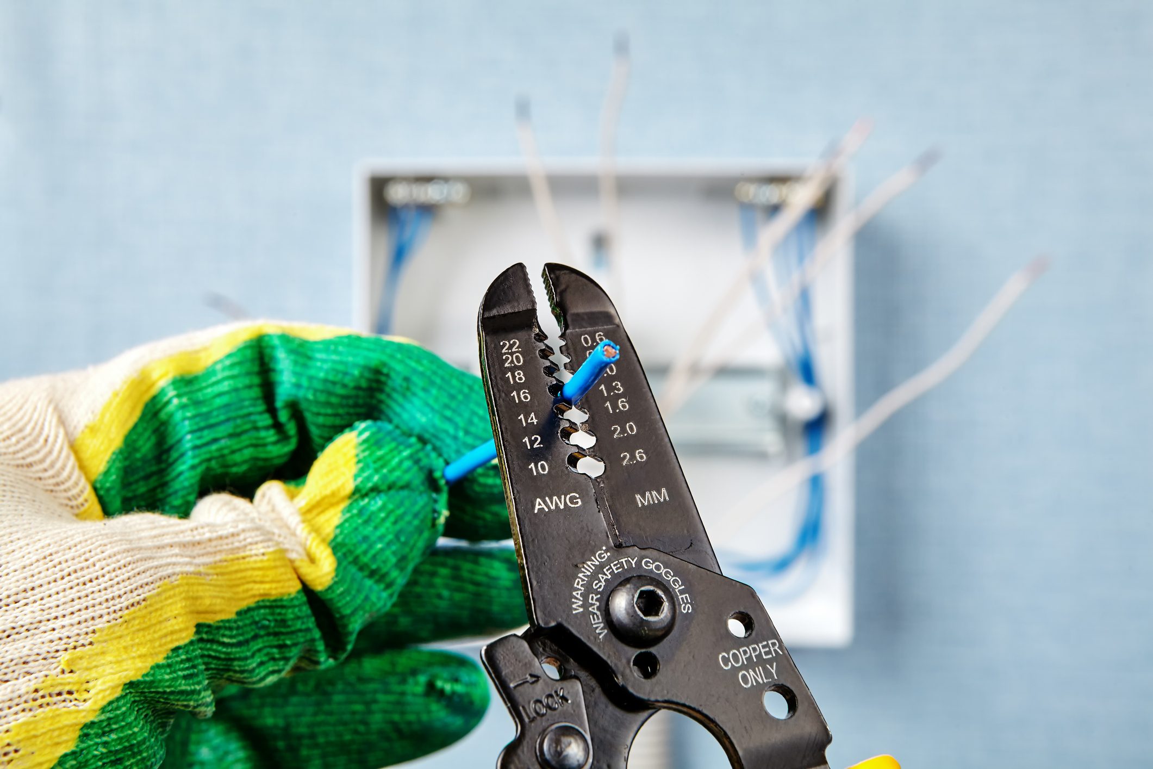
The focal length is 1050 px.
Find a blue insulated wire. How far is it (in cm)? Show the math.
Pixel: (566, 392)
Endpoints: (446, 479), (619, 348)
Size in the image = sqrt((619 - 446)^2 + (479 - 348)^2) = 217 px
True size: about 3.6 cm
Depth = focal length * true size / size in the image = 1050 * 3.6 / 217 = 17.4 cm
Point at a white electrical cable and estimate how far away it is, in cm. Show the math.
Pixel: (882, 406)
Endpoints: (716, 540), (1048, 265)
Size in the image = sqrt((1048 - 716)^2 + (540 - 265)^2) = 431 px
True size: about 17.3 cm
Depth = focal length * true size / size in the image = 1050 * 17.3 / 431 = 42.1 cm
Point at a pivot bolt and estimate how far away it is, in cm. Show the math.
Pixel: (641, 611)
Endpoints: (640, 575), (642, 647)
Size in the image = sqrt((642 - 640)^2 + (647 - 575)^2) = 72 px
True size: about 1.1 cm
Depth = focal length * true size / size in the image = 1050 * 1.1 / 72 = 16.0 cm
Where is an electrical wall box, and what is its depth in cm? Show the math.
Pixel: (658, 322)
Endpoints: (363, 162), (851, 488)
Size in the image = sqrt((851 - 363)^2 + (488 - 162)^2) = 587 px
True size: about 23.8 cm
Depth = focal length * true size / size in the image = 1050 * 23.8 / 587 = 42.6 cm
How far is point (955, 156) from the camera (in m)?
0.44
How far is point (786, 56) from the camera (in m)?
0.44
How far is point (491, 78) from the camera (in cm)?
43.9
